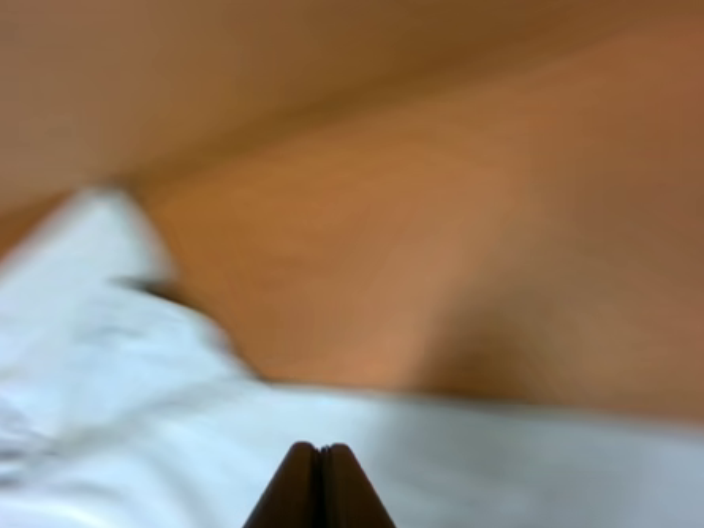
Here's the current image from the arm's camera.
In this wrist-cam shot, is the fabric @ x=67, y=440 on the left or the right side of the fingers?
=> The answer is left.
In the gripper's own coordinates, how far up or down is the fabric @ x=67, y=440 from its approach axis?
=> It's 0.140 m down.
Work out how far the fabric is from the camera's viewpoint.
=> Estimated at 0.304 m.
